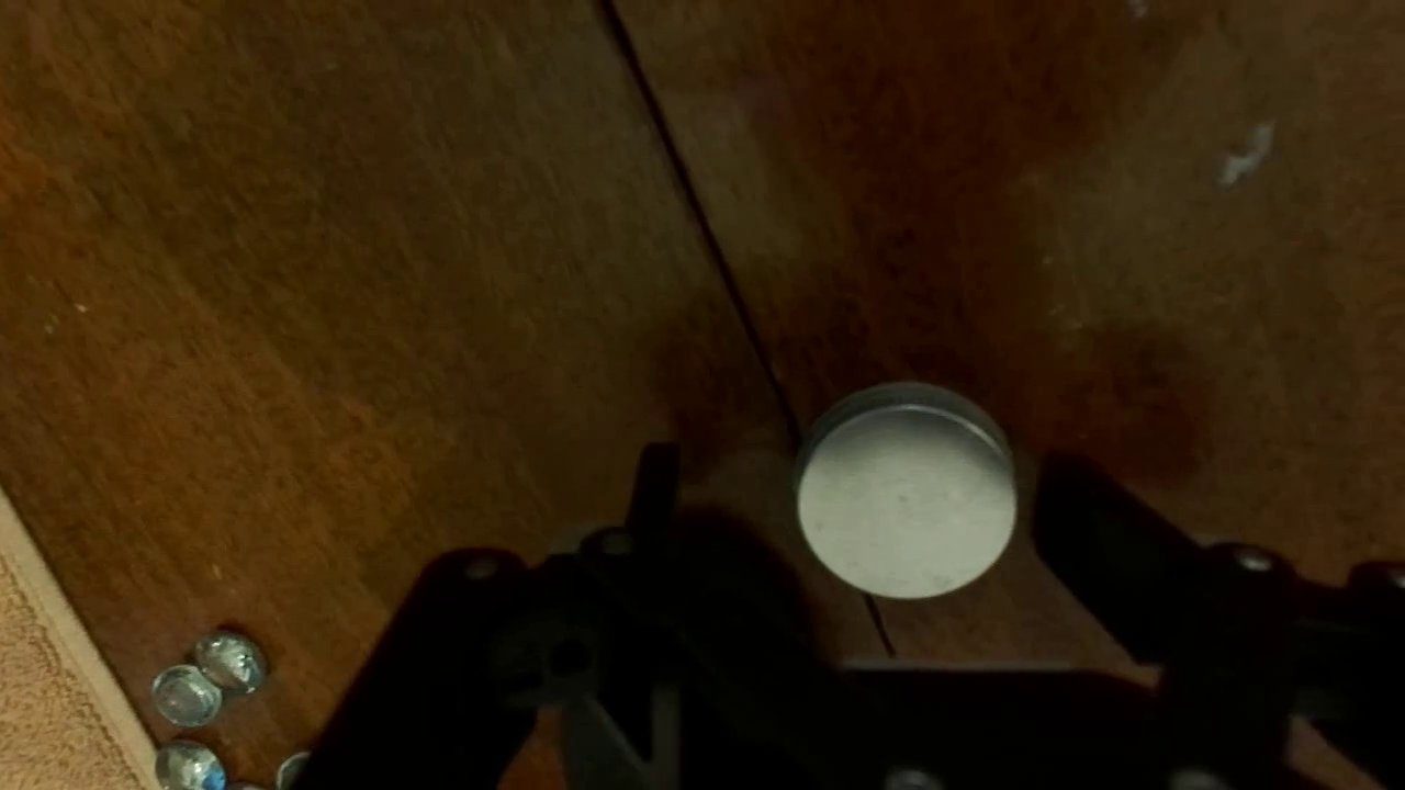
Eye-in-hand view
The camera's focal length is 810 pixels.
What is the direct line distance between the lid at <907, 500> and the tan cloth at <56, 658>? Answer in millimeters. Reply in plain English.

~233 millimetres

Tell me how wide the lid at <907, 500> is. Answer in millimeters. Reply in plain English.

41 millimetres or so.

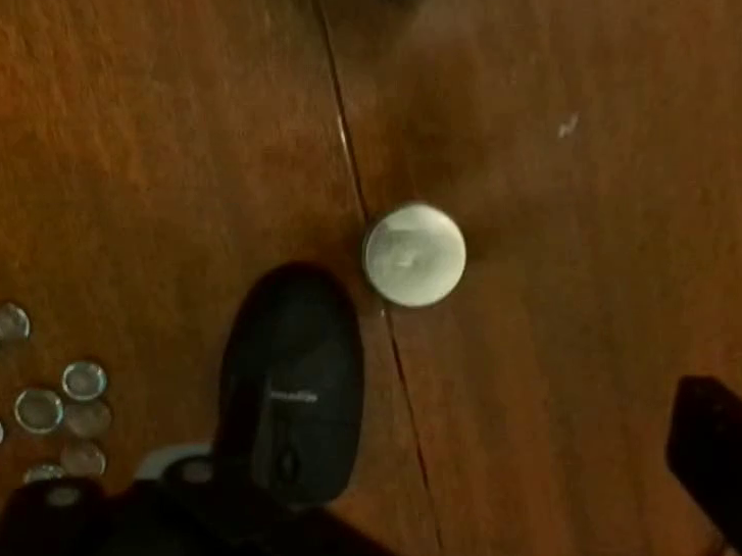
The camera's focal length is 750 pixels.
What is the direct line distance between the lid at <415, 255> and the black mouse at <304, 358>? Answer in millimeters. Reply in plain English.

~63 millimetres

